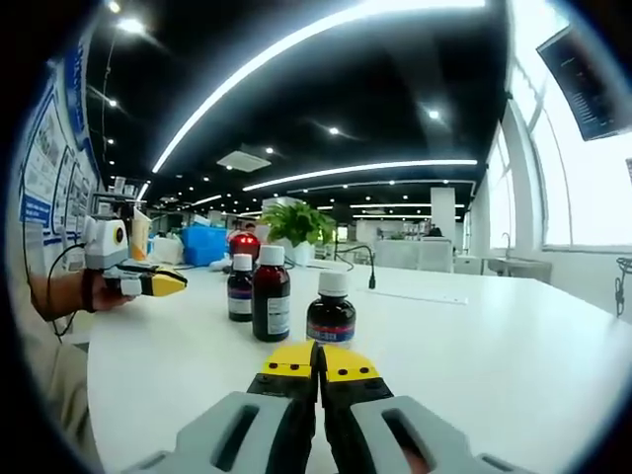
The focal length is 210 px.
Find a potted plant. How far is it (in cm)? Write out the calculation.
Position in the image: (297, 226)
Endpoints: (275, 205), (314, 243)
Span in the image = sqrt((314 - 275)**2 + (243 - 205)**2) = 54 px
Physical span ~ 26.6 cm
Distance = focal length * physical span / span in the image = 210 * 26.6 / 54 = 103.4 cm
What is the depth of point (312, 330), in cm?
18.2
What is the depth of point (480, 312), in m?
0.316
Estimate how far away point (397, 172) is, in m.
4.450
